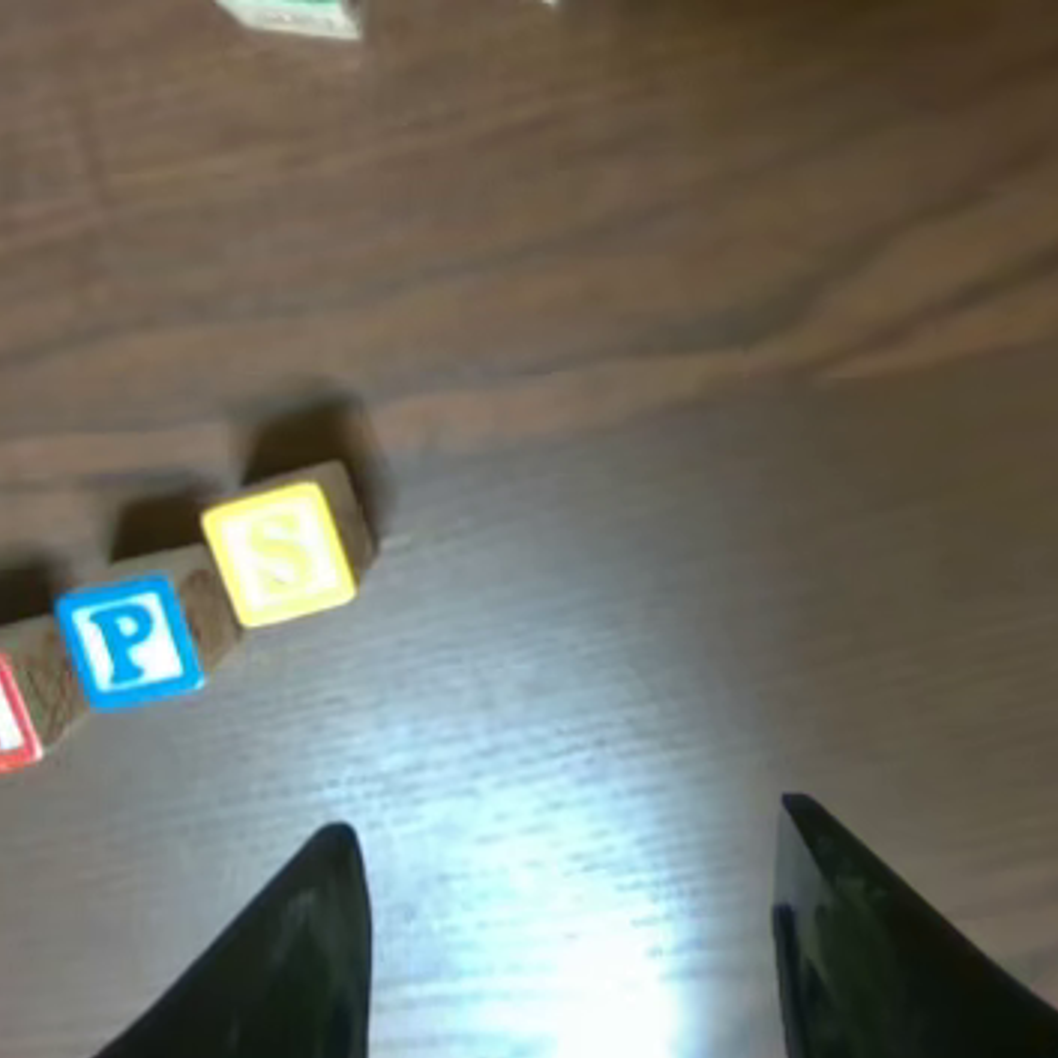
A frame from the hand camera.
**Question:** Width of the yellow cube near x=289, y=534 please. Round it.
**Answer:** roughly 0.04 meters

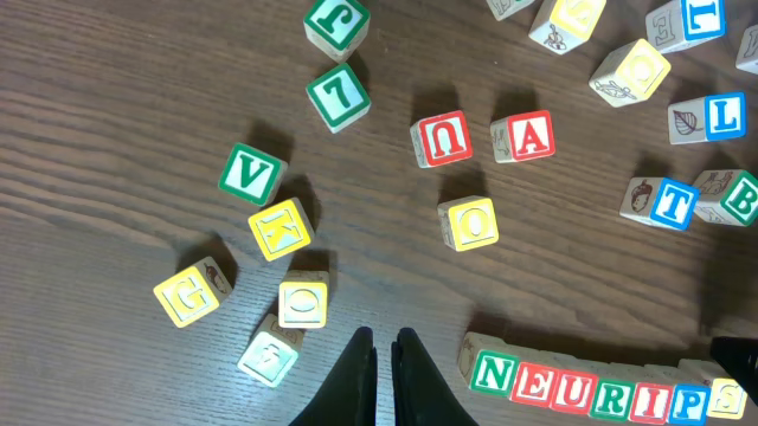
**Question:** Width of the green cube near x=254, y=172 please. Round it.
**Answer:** roughly 0.03 meters

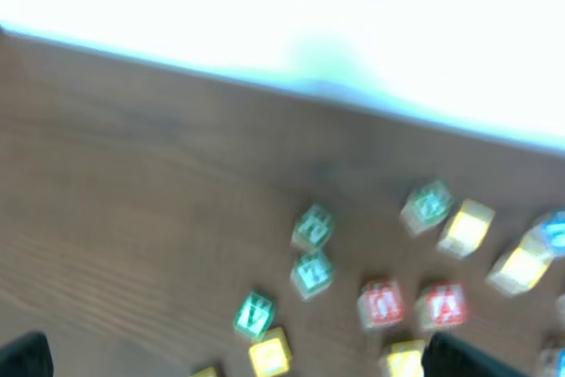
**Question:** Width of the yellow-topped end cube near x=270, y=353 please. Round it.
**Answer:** roughly 0.04 meters

